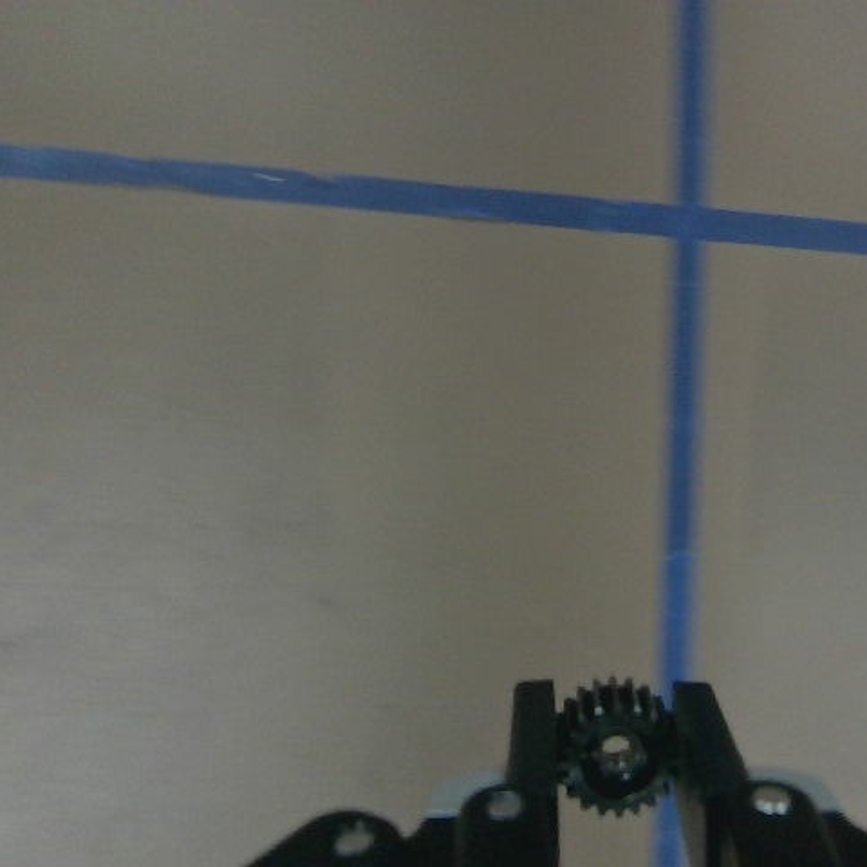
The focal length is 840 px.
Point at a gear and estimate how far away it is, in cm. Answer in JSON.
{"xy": [616, 732], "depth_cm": 13.7}
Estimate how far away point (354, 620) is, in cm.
25.7
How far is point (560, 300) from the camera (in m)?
0.258
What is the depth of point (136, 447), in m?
0.251
